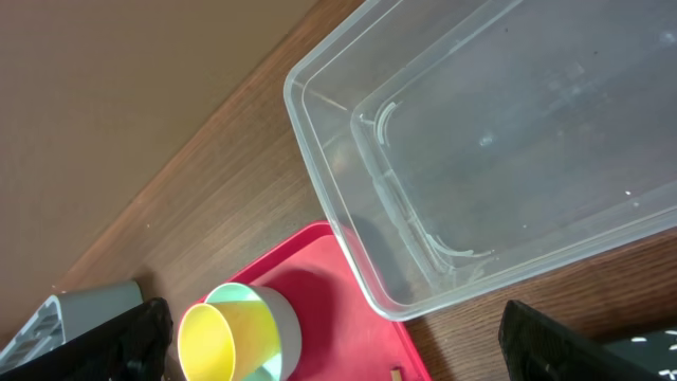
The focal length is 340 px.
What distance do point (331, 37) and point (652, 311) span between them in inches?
10.55

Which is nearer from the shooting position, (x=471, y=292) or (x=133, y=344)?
(x=133, y=344)

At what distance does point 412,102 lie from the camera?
30.0cm

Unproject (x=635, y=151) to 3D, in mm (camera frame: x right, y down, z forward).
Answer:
(193, -24, 219)

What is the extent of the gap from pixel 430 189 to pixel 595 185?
0.112 m

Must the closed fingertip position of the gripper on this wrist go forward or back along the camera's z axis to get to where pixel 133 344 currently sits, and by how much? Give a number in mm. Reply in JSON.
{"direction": "back", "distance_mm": 17}

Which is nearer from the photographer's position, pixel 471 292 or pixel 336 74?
pixel 471 292

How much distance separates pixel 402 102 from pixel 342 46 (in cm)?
9.0

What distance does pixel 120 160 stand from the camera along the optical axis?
1.485ft

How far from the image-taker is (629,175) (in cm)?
21.9

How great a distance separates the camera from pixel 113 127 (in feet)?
1.310

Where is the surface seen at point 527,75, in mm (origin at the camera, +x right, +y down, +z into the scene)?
(143, -85, 254)

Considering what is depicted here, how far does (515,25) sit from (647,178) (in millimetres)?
140

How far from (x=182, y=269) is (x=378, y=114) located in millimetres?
336

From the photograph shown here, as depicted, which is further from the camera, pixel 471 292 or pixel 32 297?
pixel 32 297

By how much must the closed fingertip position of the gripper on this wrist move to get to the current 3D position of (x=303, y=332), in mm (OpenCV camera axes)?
(-32, 110, 251)

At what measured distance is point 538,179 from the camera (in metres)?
0.246

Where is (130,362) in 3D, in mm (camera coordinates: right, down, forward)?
(-47, 39, 78)

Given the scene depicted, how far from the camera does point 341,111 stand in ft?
0.988

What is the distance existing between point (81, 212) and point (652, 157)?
656mm

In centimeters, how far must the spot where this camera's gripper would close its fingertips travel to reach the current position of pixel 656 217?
15.1

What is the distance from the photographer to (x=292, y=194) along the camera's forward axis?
0.370 m

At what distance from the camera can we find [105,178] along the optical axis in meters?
0.470

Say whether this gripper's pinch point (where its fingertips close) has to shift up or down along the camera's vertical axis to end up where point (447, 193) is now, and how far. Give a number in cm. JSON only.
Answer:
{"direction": "up", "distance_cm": 3.2}

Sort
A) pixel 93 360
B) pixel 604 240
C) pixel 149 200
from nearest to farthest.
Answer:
pixel 93 360 < pixel 604 240 < pixel 149 200

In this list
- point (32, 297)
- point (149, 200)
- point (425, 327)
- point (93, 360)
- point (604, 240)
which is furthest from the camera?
point (32, 297)

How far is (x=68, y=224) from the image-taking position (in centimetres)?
52.8
